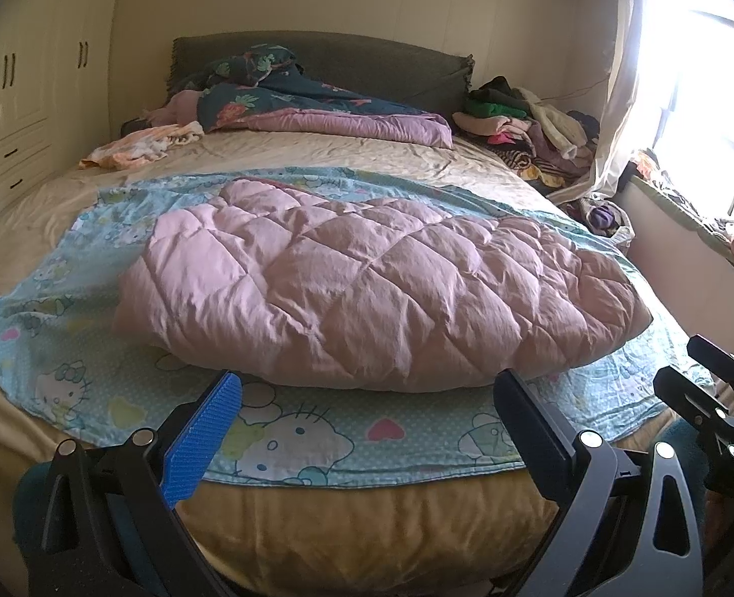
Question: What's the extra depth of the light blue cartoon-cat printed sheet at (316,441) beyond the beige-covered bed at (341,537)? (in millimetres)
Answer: 49 mm.

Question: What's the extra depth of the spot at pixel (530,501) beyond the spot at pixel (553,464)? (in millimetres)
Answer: 149 mm.

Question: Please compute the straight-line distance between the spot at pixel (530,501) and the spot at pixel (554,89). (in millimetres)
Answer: 3051 mm.

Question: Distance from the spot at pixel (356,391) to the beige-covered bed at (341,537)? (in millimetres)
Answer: 132 mm.

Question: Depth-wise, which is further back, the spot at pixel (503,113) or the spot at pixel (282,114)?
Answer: The spot at pixel (503,113).

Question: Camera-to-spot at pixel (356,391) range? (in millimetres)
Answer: 273 mm.

